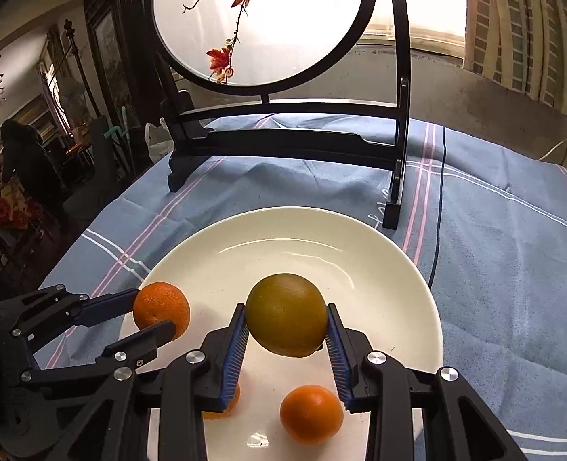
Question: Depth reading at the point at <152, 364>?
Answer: 171 millimetres

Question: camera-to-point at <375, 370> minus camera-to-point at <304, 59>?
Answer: -166 millimetres

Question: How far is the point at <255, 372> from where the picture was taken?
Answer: 163 millimetres

